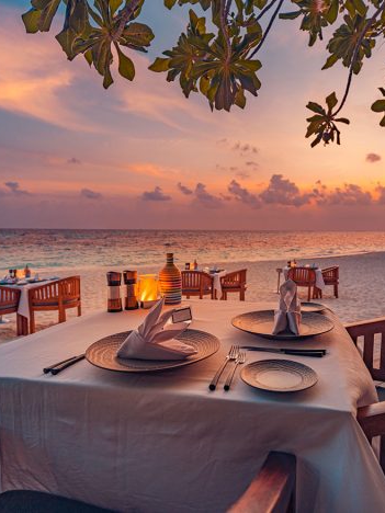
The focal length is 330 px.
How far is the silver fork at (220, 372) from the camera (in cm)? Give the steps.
Endpoints: (238, 346), (211, 391)
Actual size ≈ 15.8 cm
Apparent size = √((238 - 211)² + (391 - 346)²) = 52 px
Depth = focal length · actual size / apparent size = 330 · 15.8 / 52 = 100.3 cm
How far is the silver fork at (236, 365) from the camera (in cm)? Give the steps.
Endpoints: (243, 352), (223, 390)
Actual size ≈ 12.7 cm
Apparent size = √((243 - 223)² + (390 - 352)²) = 43 px
Depth = focal length · actual size / apparent size = 330 · 12.7 / 43 = 97.5 cm
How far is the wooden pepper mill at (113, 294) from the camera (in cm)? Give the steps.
Endpoints: (114, 270), (114, 312)
Actual size ≈ 20.3 cm
Apparent size = 312 - 270 = 42 px
Depth = focal length · actual size / apparent size = 330 · 20.3 / 42 = 159.5 cm
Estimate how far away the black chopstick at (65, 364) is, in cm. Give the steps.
Endpoints: (50, 373), (84, 354)
Actual size ≈ 11.3 cm
Apparent size = √((84 - 50)² + (373 - 354)²) = 39 px
Depth = focal length · actual size / apparent size = 330 · 11.3 / 39 = 95.6 cm
